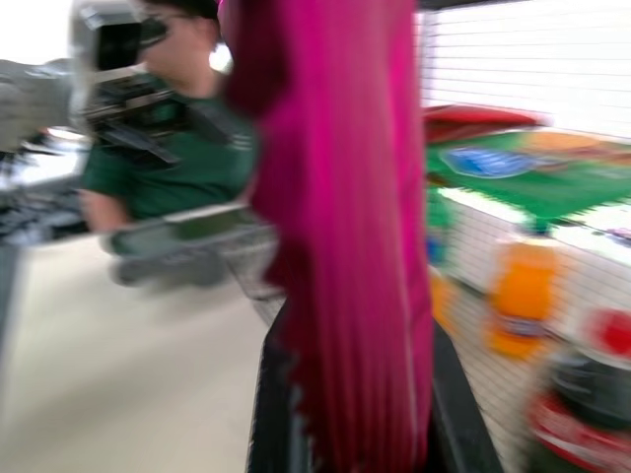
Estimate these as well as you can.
Compute the depth of pixel x=179, y=107 in camera coordinates. [inches] Digits only. Answer: 12
For this photo, is pixel x=308, y=55 or pixel x=114, y=84 closer to the camera? Answer: pixel x=308, y=55
Which sits further from the lens, pixel x=371, y=222 or pixel x=570, y=425? Answer: pixel x=570, y=425
How far does the camera sit from pixel x=378, y=124 (inches)? Digits only. Answer: 2
